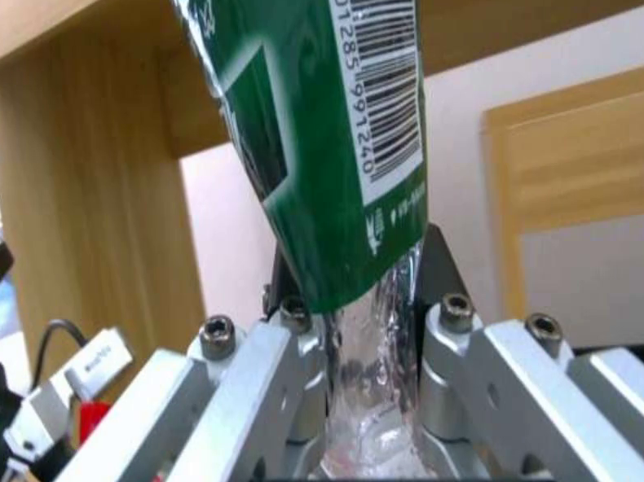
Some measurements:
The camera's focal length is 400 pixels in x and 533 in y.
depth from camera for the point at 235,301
Approximately 51.3 in.
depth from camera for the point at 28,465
Approximately 9.7 in.
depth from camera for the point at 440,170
Approximately 39.9 in.
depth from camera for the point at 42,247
Approximately 25.0 in.
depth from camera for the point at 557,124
Approximately 13.8 in.
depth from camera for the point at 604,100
Approximately 13.3 in.
